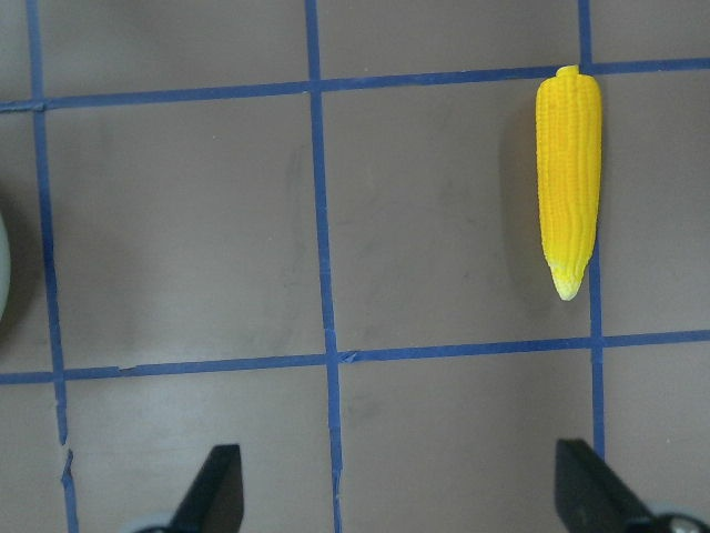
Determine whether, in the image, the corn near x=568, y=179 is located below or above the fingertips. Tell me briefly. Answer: In the image, the corn near x=568, y=179 is above the fingertips.
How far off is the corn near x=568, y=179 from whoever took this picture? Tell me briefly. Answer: I'd estimate 0.407 m.
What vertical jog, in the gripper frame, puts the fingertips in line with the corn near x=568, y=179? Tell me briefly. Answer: It's 0.102 m up in the gripper's frame.
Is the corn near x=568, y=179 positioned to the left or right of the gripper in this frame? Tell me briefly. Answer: From what I can see, right.
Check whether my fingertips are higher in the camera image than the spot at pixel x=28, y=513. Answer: Yes.
